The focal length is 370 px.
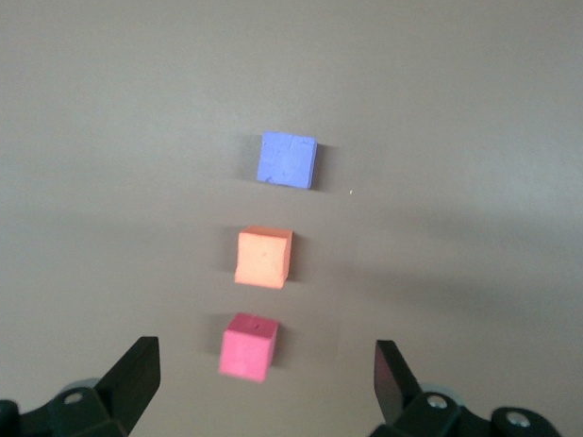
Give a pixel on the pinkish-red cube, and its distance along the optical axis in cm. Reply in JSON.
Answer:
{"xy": [248, 347], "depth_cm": 46.0}

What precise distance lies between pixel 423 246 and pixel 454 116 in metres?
0.17

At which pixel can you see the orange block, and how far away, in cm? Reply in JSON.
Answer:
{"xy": [265, 257], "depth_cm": 44.1}

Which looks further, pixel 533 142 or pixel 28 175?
pixel 28 175

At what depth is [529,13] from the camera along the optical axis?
0.43 meters

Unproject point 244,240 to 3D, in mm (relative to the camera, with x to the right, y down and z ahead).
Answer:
(-56, 26, 441)

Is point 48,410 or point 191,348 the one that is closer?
point 48,410

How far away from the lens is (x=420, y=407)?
102 millimetres

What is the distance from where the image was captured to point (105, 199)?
52.0cm

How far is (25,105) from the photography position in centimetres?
51.6

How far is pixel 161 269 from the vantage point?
523mm

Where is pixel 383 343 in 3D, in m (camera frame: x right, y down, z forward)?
(0.036, 0.049, 0.143)

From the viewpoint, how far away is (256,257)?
0.44m

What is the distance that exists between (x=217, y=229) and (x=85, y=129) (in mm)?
234

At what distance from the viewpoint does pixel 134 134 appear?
1.649ft

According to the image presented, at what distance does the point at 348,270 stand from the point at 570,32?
1.253 ft

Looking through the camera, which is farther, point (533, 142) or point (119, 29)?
point (119, 29)

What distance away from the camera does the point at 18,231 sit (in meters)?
0.54

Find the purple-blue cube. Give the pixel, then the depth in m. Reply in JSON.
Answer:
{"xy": [289, 160], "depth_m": 0.426}

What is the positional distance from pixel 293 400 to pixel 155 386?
0.43 meters
